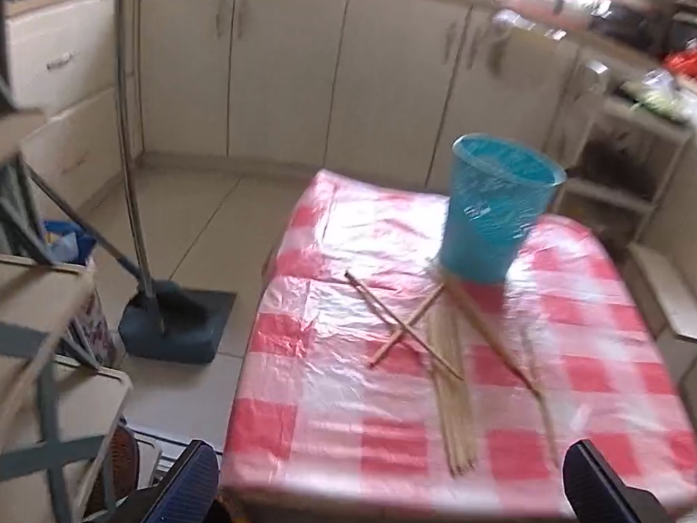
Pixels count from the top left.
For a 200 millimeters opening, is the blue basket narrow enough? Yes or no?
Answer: Yes.
